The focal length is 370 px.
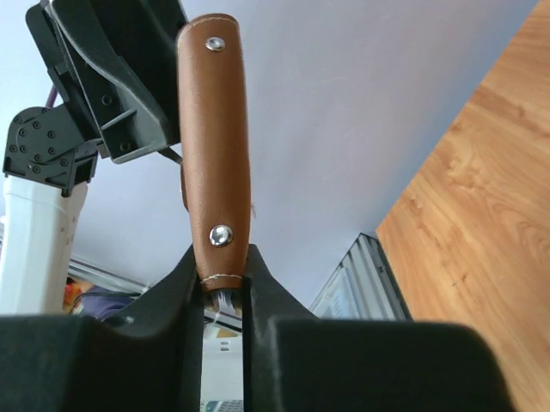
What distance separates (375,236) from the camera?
0.69 metres

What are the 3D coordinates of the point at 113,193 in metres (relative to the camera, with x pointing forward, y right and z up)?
(0.644, -0.292, 0.023)

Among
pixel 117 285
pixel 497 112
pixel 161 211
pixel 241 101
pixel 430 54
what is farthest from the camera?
pixel 117 285

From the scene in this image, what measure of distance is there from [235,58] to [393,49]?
0.48m

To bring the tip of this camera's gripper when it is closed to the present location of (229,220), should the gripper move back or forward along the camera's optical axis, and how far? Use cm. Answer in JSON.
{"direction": "back", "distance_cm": 3.6}

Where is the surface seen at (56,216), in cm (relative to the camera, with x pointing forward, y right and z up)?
(31.1, -19.4, -1.0)

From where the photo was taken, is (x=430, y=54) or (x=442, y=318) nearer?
(x=442, y=318)

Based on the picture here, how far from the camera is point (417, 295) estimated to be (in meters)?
0.49

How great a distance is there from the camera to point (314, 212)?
0.67 metres

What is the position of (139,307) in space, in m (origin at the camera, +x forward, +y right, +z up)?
(0.081, -0.031, -0.023)

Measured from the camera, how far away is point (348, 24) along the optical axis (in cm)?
52.8

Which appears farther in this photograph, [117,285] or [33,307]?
[117,285]

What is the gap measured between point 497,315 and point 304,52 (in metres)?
0.41

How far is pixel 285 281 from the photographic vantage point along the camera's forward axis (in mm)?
751

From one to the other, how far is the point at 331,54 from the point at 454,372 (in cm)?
56.9

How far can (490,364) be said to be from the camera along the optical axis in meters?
0.03

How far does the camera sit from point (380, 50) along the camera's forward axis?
544 millimetres

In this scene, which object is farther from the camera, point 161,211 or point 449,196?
point 161,211

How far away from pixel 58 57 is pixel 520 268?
451 mm

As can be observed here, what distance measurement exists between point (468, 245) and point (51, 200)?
1.425 feet

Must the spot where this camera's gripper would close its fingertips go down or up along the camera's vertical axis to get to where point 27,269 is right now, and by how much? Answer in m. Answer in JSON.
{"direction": "down", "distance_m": 0.040}

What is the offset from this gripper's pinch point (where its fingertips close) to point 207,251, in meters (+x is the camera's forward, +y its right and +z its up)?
(-0.038, -0.001, 0.005)

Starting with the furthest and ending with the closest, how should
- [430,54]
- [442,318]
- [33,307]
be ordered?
[430,54] → [442,318] → [33,307]

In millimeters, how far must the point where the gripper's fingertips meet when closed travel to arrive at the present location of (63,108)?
221

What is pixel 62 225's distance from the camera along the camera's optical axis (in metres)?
0.32

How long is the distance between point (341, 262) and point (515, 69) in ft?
1.34

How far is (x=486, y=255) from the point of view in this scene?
40.6 centimetres
